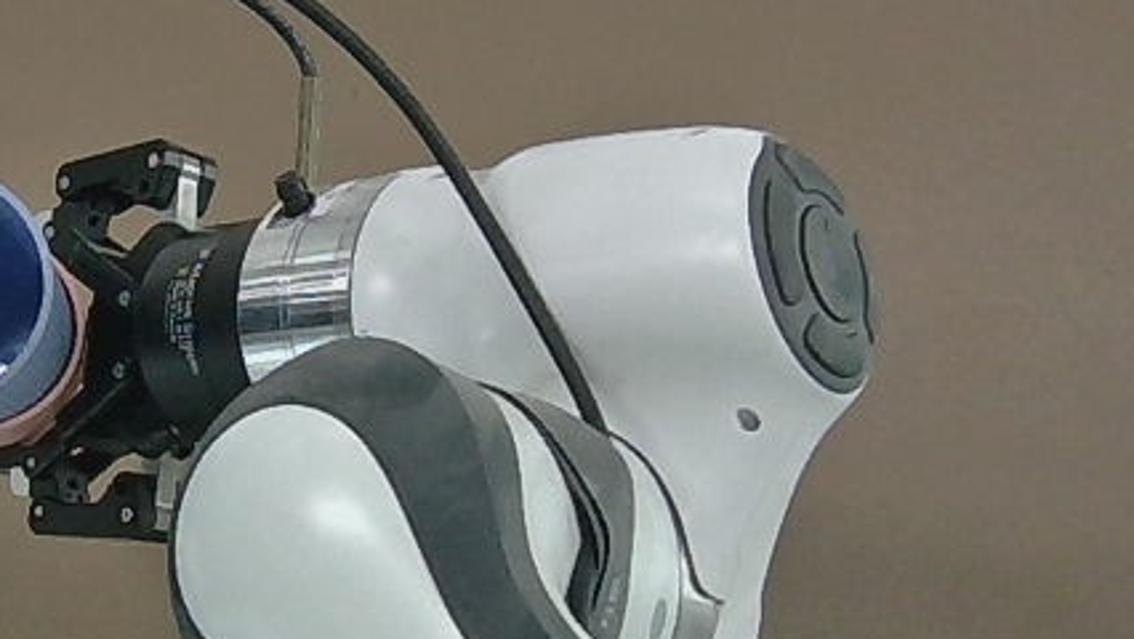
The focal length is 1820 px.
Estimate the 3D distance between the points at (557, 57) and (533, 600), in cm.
54.0
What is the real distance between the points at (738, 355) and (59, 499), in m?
0.28
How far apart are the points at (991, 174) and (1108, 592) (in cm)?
20.6
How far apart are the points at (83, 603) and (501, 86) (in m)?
0.32
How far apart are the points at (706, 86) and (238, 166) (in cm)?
23.0
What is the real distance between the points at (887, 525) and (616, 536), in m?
0.44
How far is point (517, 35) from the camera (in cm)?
88.3
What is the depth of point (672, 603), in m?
0.47
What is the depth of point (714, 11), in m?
0.88
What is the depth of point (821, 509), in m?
0.85
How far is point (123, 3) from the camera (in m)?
0.88
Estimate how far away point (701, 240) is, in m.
0.46
